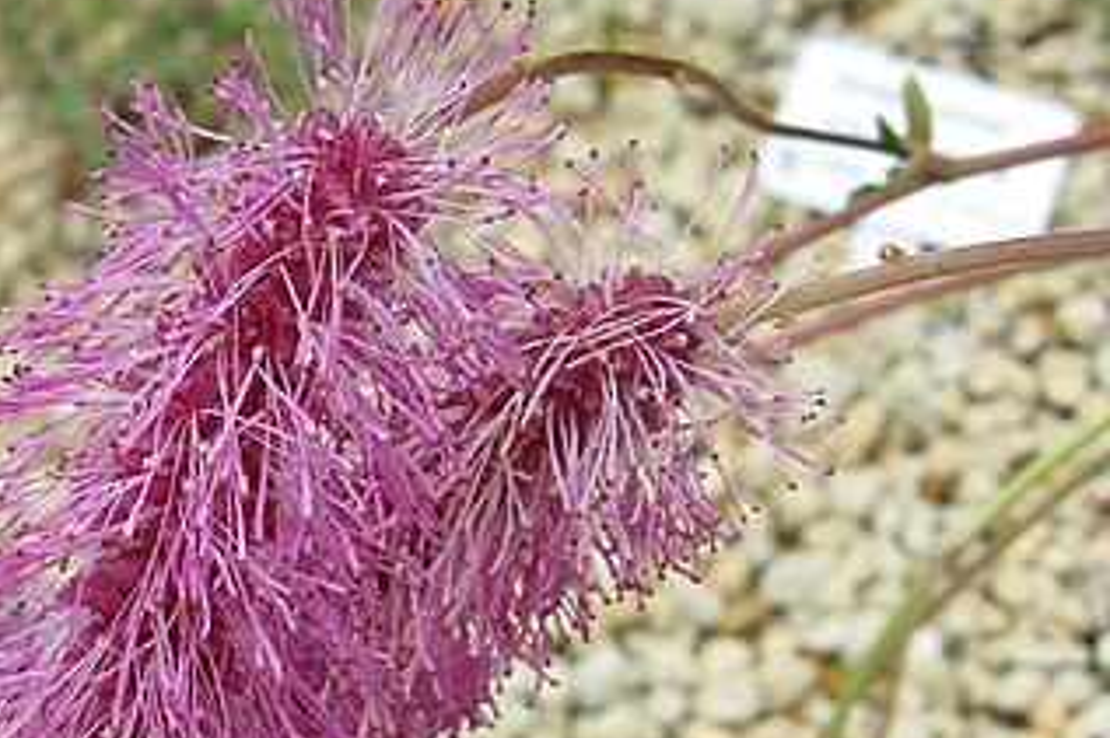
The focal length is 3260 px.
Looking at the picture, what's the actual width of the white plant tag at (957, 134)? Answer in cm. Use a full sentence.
The width of the white plant tag at (957, 134) is 6.1 cm.
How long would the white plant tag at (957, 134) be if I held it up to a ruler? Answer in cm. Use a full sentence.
The actual length of the white plant tag at (957, 134) is close to 8.9 cm.
